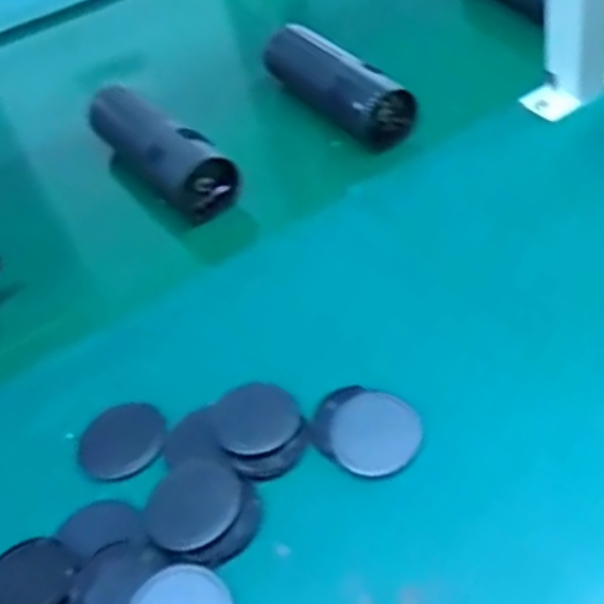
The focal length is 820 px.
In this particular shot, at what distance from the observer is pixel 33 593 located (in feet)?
1.493

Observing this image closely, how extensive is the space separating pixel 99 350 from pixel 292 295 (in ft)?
0.451

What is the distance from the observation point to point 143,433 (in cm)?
51.2

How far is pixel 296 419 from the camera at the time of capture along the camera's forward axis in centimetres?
49.9

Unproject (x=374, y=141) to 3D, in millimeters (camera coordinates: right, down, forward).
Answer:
(61, -134, 669)

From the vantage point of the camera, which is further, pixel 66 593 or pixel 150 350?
pixel 150 350

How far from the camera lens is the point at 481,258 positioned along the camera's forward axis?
0.622 meters

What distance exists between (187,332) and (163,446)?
4.44 inches

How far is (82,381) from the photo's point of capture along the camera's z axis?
1.907ft

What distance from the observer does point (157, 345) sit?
597 mm

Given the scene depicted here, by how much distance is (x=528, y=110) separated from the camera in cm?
67.1

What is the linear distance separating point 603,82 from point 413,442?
1.251 ft

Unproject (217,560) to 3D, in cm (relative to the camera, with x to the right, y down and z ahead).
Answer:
(-4.2, 13.3, 45.2)

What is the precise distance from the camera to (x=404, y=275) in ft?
2.049

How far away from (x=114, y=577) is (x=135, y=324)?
0.185m

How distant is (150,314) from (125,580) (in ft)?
0.639

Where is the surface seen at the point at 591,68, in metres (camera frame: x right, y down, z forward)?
(0.241, -0.194, 0.640)

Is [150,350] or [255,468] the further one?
[150,350]

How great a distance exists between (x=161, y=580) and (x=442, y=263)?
0.303 metres

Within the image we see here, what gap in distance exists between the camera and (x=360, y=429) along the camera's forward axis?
48.7cm
